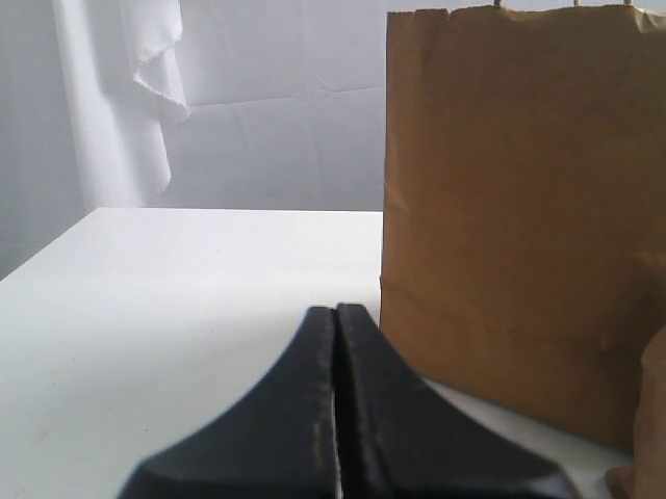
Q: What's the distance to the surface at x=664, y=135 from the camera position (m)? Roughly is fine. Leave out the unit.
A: 0.25
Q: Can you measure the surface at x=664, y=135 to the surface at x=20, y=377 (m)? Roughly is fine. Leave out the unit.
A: 0.47
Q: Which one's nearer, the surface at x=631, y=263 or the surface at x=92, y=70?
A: surface at x=631, y=263
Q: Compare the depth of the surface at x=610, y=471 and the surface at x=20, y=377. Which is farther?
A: surface at x=20, y=377
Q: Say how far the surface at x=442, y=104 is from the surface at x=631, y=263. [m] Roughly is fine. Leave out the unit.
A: 0.13
